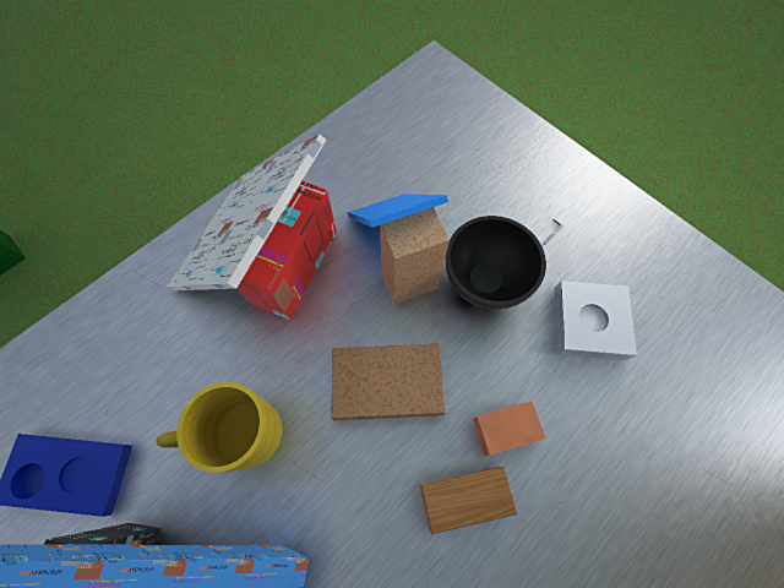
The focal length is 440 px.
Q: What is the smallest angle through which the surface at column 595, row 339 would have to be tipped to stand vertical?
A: 90°.
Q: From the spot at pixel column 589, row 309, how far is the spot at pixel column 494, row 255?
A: 4.8 inches.
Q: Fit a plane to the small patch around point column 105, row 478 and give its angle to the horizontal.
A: 1°.
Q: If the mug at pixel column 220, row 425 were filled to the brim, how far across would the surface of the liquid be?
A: 2.6 inches.
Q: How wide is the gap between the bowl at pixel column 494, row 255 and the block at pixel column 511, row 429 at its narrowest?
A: 3.8 inches.
